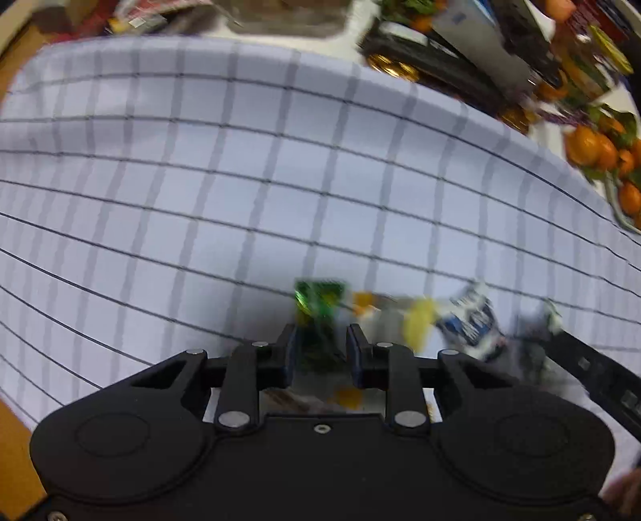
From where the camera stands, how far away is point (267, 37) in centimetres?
21.2

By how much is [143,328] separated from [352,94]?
0.208m

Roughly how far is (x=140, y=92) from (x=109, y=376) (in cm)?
20.9

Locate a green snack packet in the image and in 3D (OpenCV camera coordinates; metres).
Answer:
[320,308], at (-0.002, 0.028, 0.177)

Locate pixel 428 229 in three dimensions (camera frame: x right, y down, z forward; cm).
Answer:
(7.2, -2.2, 19.7)

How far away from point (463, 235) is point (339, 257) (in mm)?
92

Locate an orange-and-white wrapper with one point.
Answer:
(364, 302)

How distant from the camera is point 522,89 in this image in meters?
0.169

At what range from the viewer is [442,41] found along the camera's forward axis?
19.5cm

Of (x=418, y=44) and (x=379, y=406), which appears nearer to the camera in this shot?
(x=379, y=406)

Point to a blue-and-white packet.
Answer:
[471, 320]

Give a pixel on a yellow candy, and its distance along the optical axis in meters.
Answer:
[419, 325], 0.183 meters

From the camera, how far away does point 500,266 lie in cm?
19.8

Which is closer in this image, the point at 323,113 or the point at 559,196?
the point at 323,113

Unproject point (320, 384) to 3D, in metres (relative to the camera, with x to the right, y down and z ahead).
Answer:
(-0.002, 0.075, 0.171)

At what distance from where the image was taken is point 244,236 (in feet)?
0.610

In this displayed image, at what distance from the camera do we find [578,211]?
211 mm

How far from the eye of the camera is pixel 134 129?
0.587 feet

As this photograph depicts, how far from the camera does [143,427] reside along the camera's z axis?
50mm

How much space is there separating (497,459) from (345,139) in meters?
0.197
